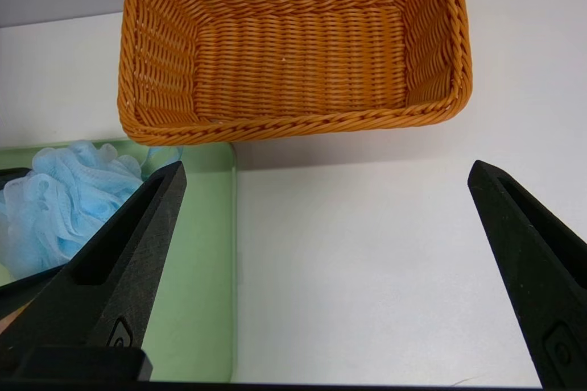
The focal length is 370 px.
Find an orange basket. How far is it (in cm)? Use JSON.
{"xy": [261, 60], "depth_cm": 40.0}
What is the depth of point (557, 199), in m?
0.341
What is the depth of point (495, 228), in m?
0.097
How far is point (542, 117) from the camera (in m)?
0.356
